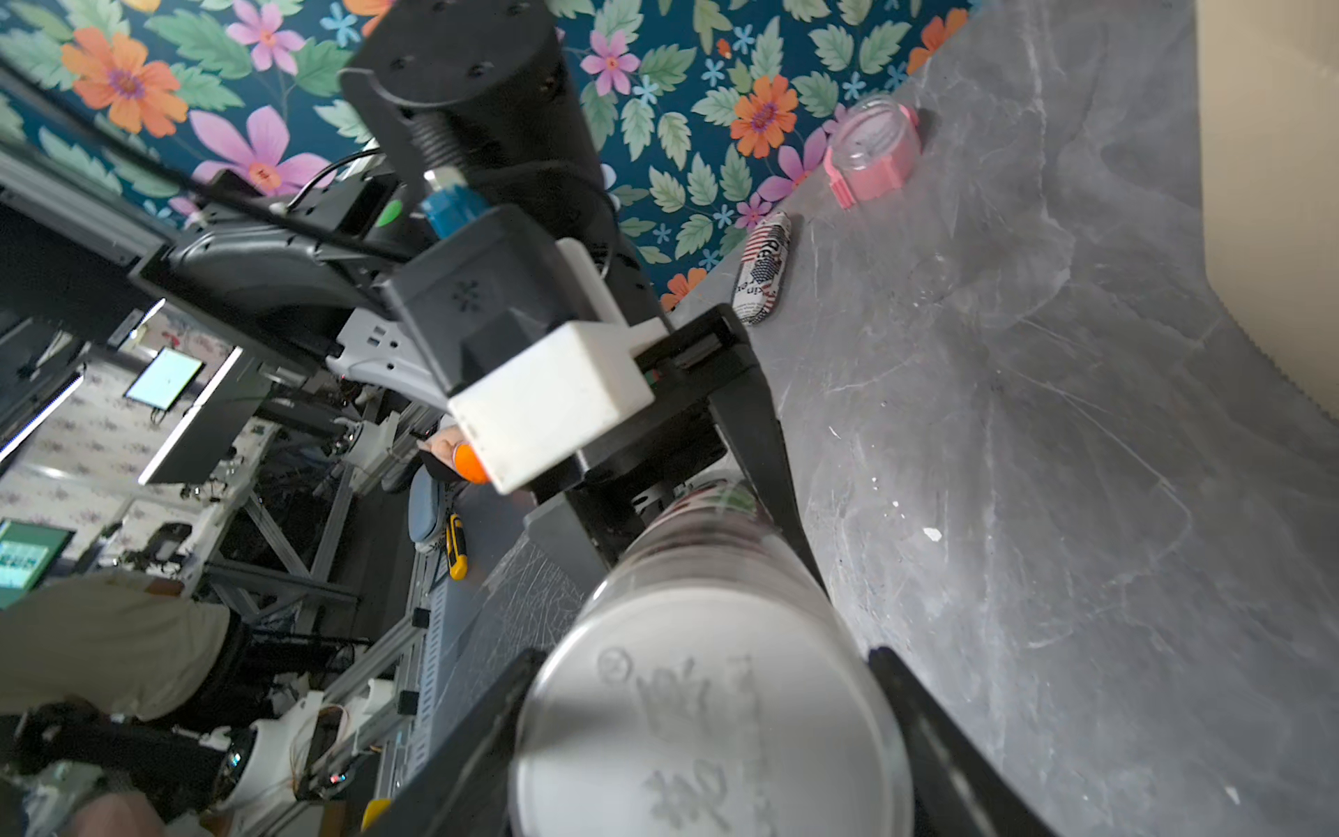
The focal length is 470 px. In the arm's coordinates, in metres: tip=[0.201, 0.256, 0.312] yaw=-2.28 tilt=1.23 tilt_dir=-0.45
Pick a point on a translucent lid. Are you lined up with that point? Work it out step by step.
Translucent lid: pixel (707, 725)
Where the gripper would land if it went straight down: (694, 675)
Offset right in the image ~ 0.015 m
Offset up in the image ~ -0.011 m
Image right, in the arm's axes = (cos(yaw), sin(yaw)) = (cos(-2.28), sin(-2.28)) = (-0.651, -0.759)
Image up, in the arm's axes = (-sin(yaw), cos(yaw)) = (0.759, -0.651)
Move = offset right * image right + offset up * image up = 0.015 * (-0.651, -0.759) + (-0.011) * (0.759, -0.651) = (-0.018, -0.004) m
Goal = tip + move = (0.201, 0.256) + (-0.018, -0.004) = (0.183, 0.252) m
Length of the move = sqrt((-0.018)**2 + (-0.004)**2) = 0.018 m
Lined up (within 0.02 m)? 0.018 < 0.02, so yes
